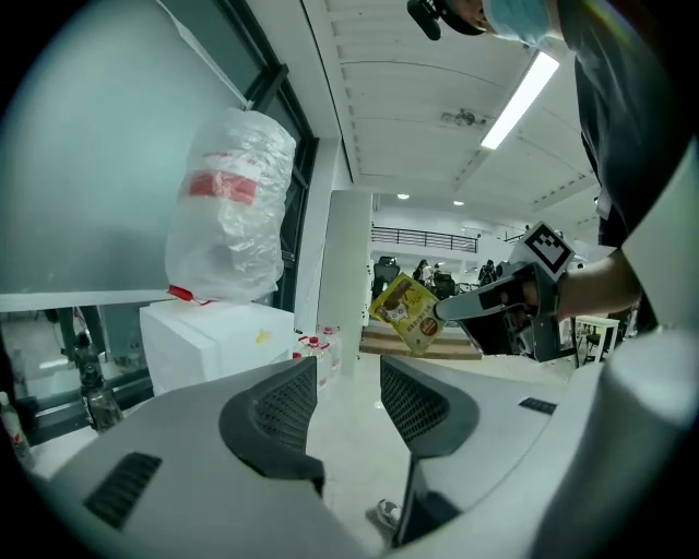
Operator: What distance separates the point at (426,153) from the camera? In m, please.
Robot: The depth is 2.10 metres.
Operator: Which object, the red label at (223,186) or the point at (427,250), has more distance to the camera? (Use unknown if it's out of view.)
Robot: The point at (427,250) is farther.
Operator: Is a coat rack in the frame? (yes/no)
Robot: no
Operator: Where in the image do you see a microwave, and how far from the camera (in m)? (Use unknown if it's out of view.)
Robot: unknown
